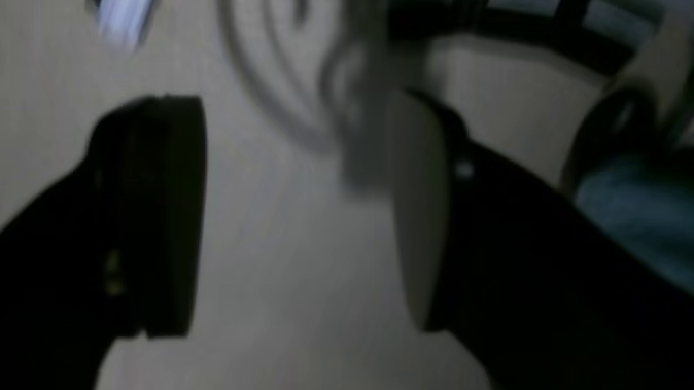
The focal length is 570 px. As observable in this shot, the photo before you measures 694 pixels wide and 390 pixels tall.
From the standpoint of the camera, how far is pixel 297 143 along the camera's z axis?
778 mm

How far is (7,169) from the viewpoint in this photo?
0.771 metres

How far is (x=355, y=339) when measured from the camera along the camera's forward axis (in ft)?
2.964

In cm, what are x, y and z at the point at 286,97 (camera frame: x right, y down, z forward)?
(-8.2, -13.2, 74.6)

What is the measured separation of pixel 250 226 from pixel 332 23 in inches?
12.48

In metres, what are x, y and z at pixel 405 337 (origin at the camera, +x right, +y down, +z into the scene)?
(0.086, 0.217, 0.906)

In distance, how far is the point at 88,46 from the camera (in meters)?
0.704

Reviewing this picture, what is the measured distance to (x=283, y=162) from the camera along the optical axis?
788mm

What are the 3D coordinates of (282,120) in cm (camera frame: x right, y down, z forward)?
(-8.9, -10.2, 76.1)

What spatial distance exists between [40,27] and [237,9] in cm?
26.5

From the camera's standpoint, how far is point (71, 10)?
68.4cm

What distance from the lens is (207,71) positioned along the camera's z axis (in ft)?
2.374

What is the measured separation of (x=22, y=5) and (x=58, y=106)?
140 mm

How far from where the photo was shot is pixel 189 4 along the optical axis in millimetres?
680

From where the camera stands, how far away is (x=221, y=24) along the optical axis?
69.5cm

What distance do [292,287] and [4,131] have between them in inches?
18.70
